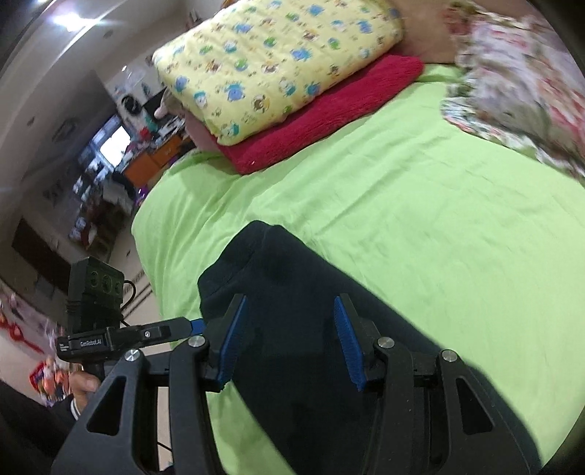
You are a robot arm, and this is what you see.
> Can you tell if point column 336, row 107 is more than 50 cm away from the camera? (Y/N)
N.
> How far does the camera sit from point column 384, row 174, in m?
Around 0.253 m.
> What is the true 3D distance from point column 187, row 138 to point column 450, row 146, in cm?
Around 254.6 cm.
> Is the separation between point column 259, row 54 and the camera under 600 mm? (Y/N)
Y.
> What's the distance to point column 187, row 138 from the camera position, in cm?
Around 213.0 cm.
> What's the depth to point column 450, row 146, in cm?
Around 22.6 cm.
